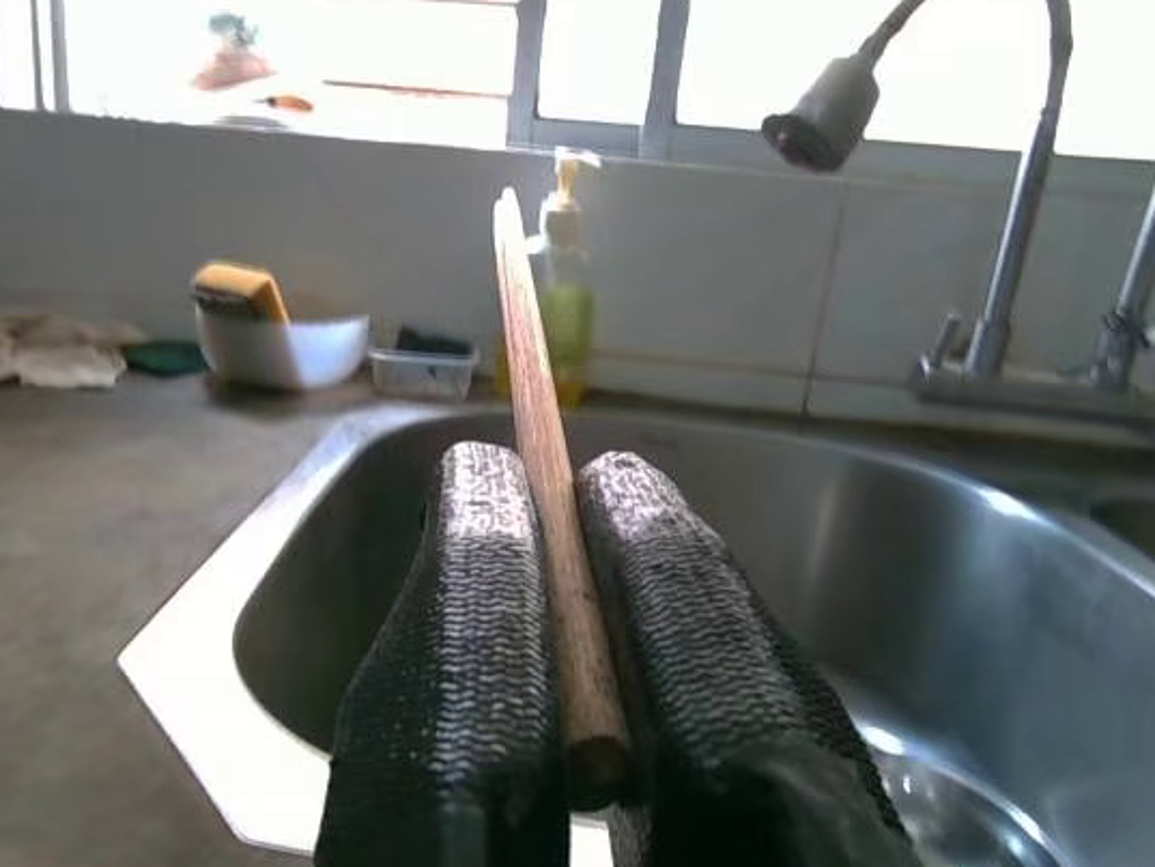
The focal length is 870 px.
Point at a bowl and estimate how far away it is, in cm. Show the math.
Location: (267, 353)
Endpoints: (201, 346), (364, 354)
Apparent size = sqrt((364 - 201)**2 + (354 - 346)**2) = 163 px
Actual size ~ 12.1 cm
Distance = focal length * actual size / apparent size = 870 * 12.1 / 163 = 64.6 cm
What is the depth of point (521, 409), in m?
0.119
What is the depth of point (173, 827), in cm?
22.9
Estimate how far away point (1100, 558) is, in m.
0.486
